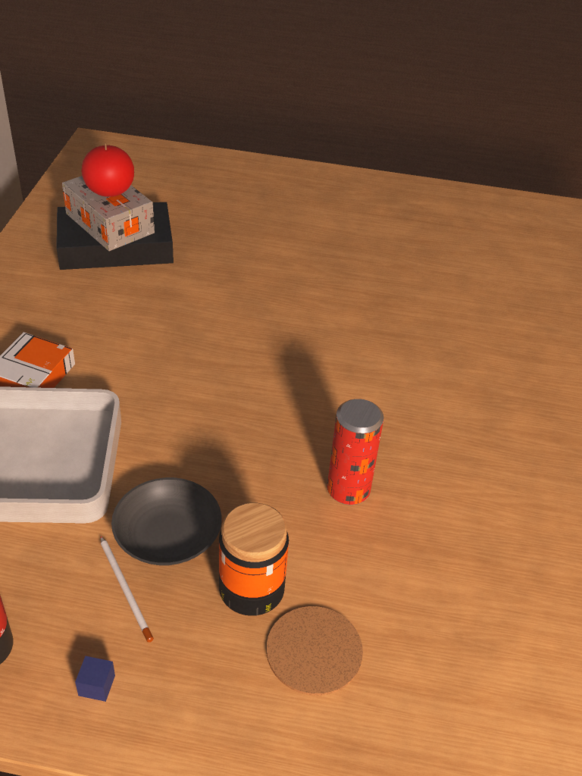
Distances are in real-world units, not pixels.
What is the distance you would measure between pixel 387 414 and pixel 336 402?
69mm

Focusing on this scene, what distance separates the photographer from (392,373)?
1246 mm

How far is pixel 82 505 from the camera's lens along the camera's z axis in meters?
1.012

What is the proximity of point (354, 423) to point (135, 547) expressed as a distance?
0.923 ft

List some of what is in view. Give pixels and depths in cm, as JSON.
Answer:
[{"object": "can", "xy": [355, 451], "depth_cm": 100.4}, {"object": "bowl", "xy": [166, 521], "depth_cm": 103.7}]

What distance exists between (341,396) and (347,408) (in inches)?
8.10

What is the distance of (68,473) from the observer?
1.082m

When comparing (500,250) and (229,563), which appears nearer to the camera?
(229,563)

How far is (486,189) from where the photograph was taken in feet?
5.283

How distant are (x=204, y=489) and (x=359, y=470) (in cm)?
18.2

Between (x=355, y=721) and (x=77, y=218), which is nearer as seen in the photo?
(x=355, y=721)

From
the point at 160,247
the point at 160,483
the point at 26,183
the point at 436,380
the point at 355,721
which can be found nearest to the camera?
the point at 355,721

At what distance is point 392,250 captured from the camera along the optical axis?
4.787 ft

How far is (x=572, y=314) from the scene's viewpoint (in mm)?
1365

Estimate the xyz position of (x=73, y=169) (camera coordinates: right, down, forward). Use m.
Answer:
(-0.383, -0.386, 1.583)

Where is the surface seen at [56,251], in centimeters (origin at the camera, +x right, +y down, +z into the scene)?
(-36.8, -21.3, 140.6)

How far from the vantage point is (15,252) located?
1.398 metres

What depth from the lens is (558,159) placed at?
3.369m
